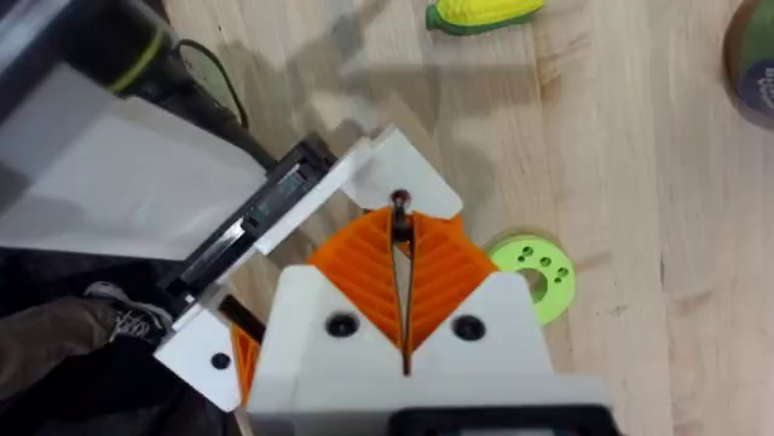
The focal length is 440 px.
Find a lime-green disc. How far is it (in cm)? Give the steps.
Pixel: (523, 253)
Endpoints: (512, 236), (567, 308)
Apparent size = sqrt((567 - 512)**2 + (308 - 236)**2) = 91 px
Actual size ~ 8.6 cm
Depth = focal length * actual size / apparent size = 440 * 8.6 / 91 = 41.6 cm
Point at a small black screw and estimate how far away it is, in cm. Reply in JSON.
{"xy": [221, 361], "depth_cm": 23.3}
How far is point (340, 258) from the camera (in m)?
0.169
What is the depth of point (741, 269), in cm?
41.1
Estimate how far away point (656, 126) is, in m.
0.377
